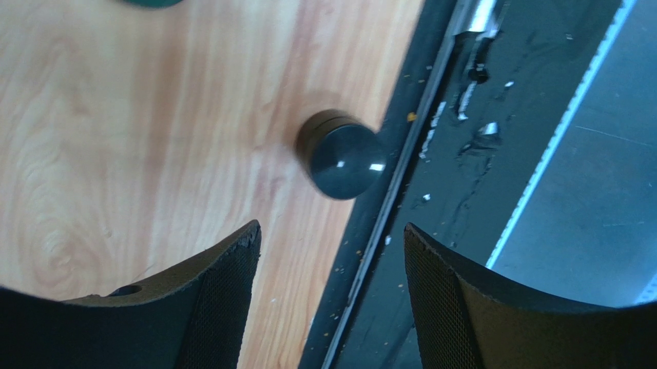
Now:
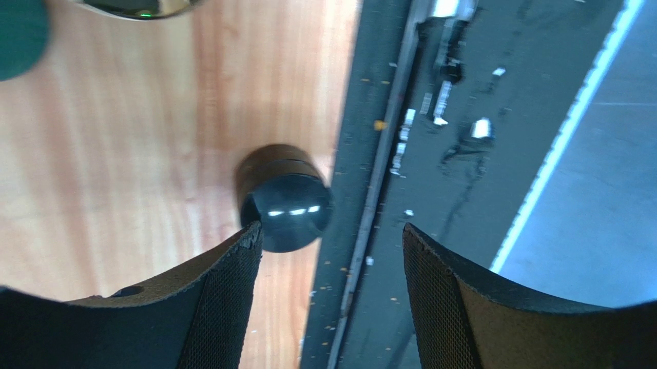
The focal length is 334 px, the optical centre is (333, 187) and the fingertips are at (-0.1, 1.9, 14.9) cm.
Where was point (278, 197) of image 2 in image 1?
[343, 145]
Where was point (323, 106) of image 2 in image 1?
[379, 85]
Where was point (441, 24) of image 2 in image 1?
[473, 37]
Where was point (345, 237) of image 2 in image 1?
[366, 219]
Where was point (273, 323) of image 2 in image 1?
[293, 292]
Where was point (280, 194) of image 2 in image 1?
[344, 142]
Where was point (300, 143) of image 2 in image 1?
[356, 113]
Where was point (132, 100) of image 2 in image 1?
[238, 47]
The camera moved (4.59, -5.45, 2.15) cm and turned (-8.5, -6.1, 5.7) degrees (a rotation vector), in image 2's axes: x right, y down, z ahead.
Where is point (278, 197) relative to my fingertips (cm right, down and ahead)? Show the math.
Match in image 1: (343, 145)
Lens distortion: small
With the camera's turn undone = (343, 145) rotated by (8.5, 6.1, -5.7) degrees = (373, 90)
Shift in y = 90 - 197 = -107 px
Pixels from centre = 90 - 187 = -97 px
Depth = (focal length * move down - pixels from centre * move ahead) / shift = (334 * (-5.45) - (-97) * 2.15) / (-107) = (-1820.3 - (-208.55)) / (-107) = -1611.75 / (-107) = 15.1 cm
Right of the camera = (x - centre x) * depth / focal length = (278 - 333) * 15.1 / 334 = -2.5 cm
Down from the camera = (y - centre y) * depth / focal length = (197 - 187) * 15.1 / 334 = 0.5 cm
From the fingertips = (right, down, depth) - fingertips = (-2.5, 0.5, 15.1) - (-0.1, 1.9, 14.9) = (-2.4, -1.4, 0.2) cm
Is that point where the fingertips would close? maybe
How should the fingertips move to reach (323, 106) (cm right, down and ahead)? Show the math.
Match in image 1: (379, 85)
Lens distortion: small
With the camera's turn undone = (379, 85) rotated by (8.5, 6.1, -5.7) degrees = (406, 19)
Shift in y = 19 - 106 = -87 px
Pixels from centre = 19 - 187 = -168 px
Depth = (focal length * move down - pixels from centre * move ahead) / shift = (334 * (-5.45) - (-168) * 2.15) / (-87) = (-1820.3 - (-361.2)) / (-87) = -1459.1 / (-87) = 16.8 cm
Right of the camera = (x - centre x) * depth / focal length = (323 - 333) * 16.8 / 334 = -0.5 cm
Down from the camera = (y - centre y) * depth / focal length = (106 - 187) * 16.8 / 334 = -4.1 cm
From the fingertips = (right, down, depth) - fingertips = (-0.5, -4.1, 16.8) - (-0.1, 1.9, 14.9) = (-0.4, -6.0, 1.9) cm
Is that point where the fingertips would close? no
